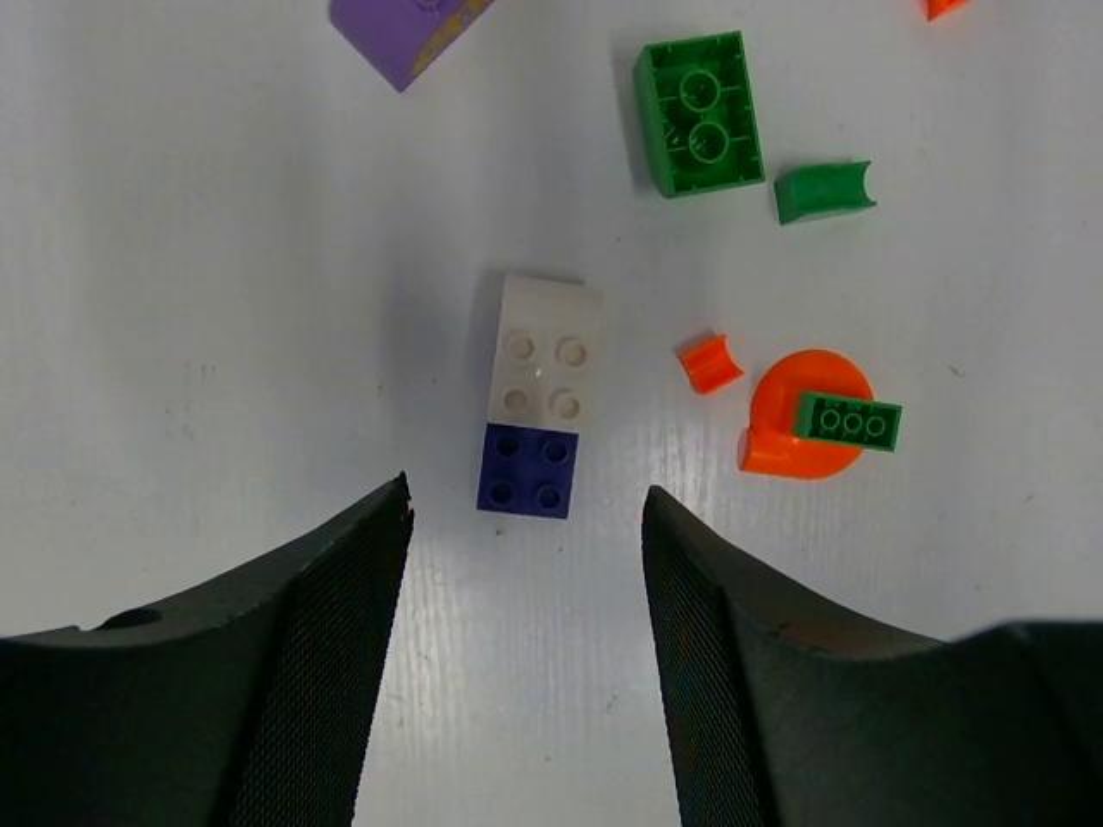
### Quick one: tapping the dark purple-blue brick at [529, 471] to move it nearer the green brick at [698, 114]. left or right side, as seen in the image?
left

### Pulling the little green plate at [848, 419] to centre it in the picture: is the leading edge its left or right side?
left

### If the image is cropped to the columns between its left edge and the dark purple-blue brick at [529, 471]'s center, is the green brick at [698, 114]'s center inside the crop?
no

